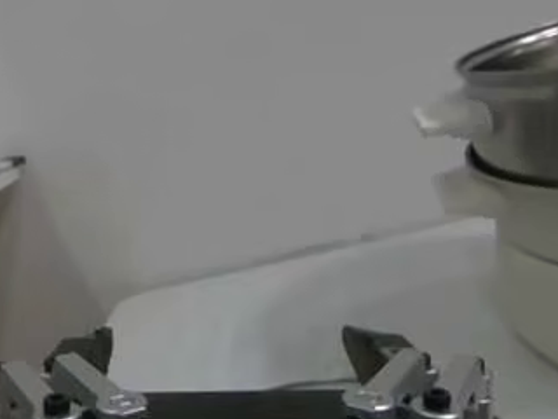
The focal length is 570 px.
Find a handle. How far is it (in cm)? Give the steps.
Pixel: (459, 116)
Edge pixels: (414, 116), (490, 116)
Apparent span = 490 - 414 = 76 px
Real span ≈ 5.3 cm
Depth = focal length · real span / apparent span = 570 · 5.3 / 76 = 39.8 cm
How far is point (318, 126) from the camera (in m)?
0.707
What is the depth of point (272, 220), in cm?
74.7
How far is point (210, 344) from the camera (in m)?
0.587
